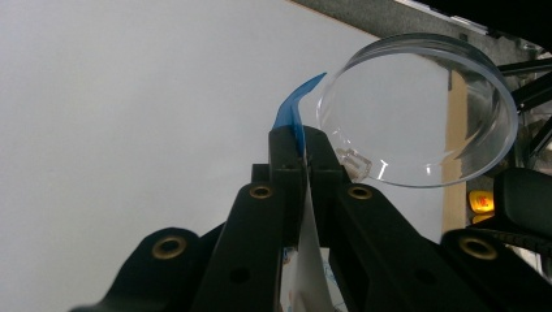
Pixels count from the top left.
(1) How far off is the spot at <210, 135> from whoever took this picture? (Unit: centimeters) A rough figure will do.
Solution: 26 centimeters
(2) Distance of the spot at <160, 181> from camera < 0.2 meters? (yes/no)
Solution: No
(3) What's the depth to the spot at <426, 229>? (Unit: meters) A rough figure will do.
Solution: 0.28 meters
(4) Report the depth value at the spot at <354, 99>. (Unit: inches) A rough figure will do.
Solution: 5 inches
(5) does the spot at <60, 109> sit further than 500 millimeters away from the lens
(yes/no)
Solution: No
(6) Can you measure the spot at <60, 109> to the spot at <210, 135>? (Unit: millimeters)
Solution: 127 millimeters
